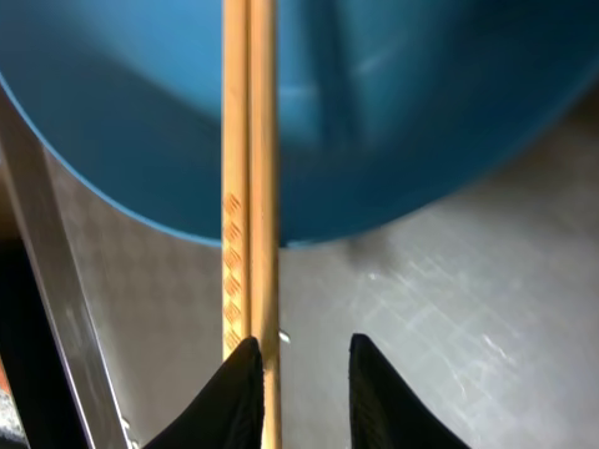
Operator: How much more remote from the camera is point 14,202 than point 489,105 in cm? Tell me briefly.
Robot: That's about 11.5 centimeters.
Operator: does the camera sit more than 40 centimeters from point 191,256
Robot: No.
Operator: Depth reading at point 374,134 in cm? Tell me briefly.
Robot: Approximately 12.9 centimeters.
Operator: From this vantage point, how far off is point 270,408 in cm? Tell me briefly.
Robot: Point 270,408 sits about 10.2 centimeters away.
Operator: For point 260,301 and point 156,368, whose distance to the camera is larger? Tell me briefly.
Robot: It would be point 156,368.
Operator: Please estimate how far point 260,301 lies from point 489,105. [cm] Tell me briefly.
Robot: About 7.2 centimeters.
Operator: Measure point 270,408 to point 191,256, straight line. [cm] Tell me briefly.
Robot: My estimate is 10.0 centimeters.
